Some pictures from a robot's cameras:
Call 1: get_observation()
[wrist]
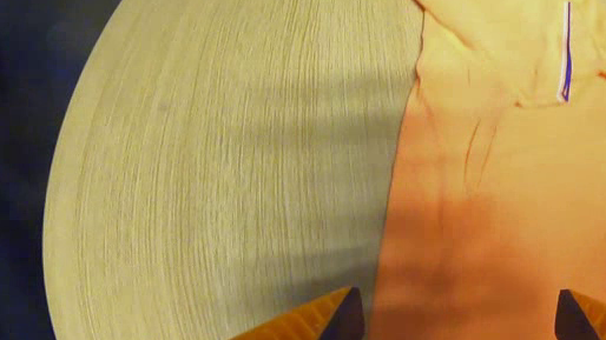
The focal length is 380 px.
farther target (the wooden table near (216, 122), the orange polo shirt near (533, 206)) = wooden table
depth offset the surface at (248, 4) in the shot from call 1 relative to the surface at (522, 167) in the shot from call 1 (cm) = 17.7
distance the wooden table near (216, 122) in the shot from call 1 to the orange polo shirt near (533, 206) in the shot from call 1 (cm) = 28.1
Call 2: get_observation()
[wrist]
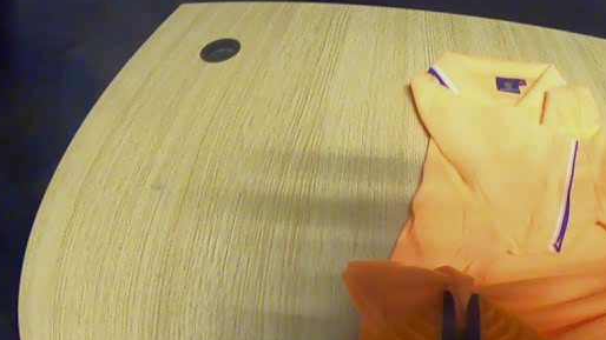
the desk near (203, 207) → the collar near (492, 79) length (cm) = 34.4
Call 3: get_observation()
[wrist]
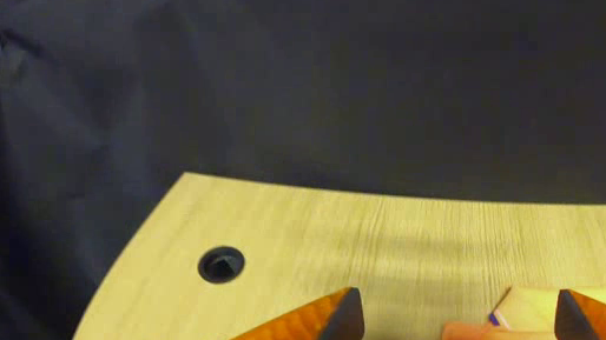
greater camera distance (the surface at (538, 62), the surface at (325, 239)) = surface at (325, 239)
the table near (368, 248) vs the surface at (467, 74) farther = table near (368, 248)
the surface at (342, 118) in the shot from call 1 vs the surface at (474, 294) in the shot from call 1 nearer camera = surface at (474, 294) in the shot from call 1
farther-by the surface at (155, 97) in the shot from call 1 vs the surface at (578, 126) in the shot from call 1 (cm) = 14.9
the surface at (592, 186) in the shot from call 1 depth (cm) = 22.0
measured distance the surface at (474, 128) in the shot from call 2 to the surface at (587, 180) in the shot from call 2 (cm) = 12.7
